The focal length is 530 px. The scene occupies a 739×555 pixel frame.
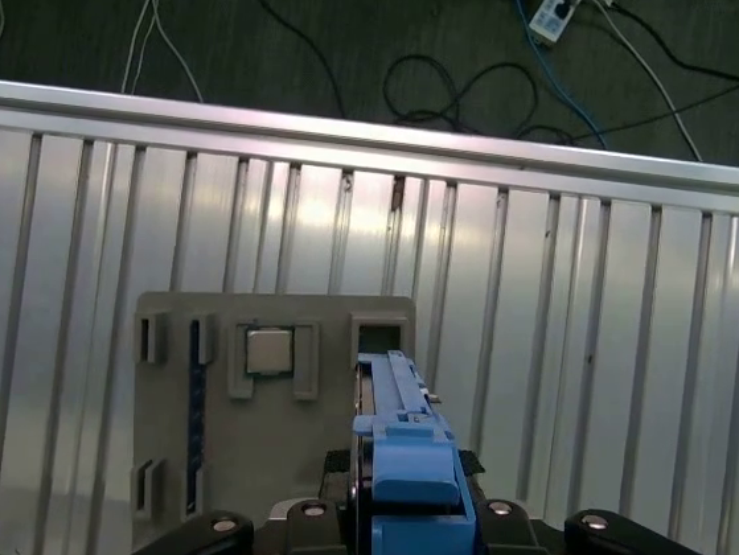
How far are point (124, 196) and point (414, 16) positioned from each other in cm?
106.8

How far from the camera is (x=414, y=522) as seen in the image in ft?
0.36

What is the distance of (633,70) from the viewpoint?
1268mm

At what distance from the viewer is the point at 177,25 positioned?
1.25m

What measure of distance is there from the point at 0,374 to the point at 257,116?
0.28 m

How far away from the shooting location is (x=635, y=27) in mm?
1268

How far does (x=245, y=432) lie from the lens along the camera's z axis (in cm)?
38.7

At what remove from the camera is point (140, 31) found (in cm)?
124.8

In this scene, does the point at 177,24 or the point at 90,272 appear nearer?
the point at 90,272

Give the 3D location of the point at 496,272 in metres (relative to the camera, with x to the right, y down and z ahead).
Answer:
(0.097, -0.004, 0.405)

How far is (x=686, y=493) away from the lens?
1.319ft

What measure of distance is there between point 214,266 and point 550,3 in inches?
46.96

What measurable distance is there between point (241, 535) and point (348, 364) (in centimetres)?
28.4

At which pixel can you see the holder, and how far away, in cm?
[274, 480], 38.7 cm

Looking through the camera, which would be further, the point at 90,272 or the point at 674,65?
the point at 674,65

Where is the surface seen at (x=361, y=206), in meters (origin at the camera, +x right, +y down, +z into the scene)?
(-0.006, -0.054, 0.401)

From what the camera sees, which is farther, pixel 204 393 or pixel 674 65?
pixel 674 65

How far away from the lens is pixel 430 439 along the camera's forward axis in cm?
12.3
